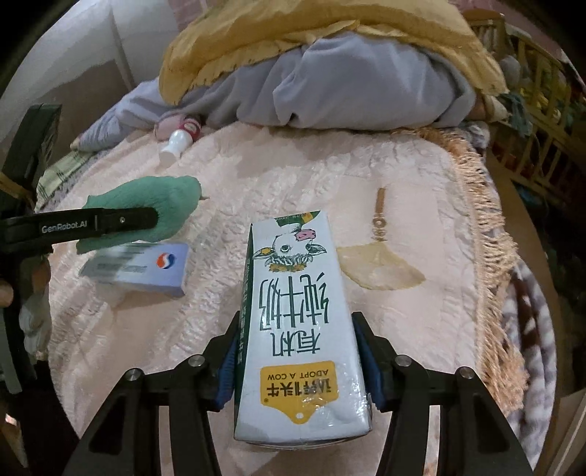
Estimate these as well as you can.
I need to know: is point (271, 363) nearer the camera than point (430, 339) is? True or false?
True.
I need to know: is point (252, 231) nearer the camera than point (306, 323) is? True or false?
False.
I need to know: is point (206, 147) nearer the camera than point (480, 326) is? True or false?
False.
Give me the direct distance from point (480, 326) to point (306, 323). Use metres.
~0.12 meters.
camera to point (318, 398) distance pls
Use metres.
~0.06 meters.
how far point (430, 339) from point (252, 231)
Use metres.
~0.12 meters.
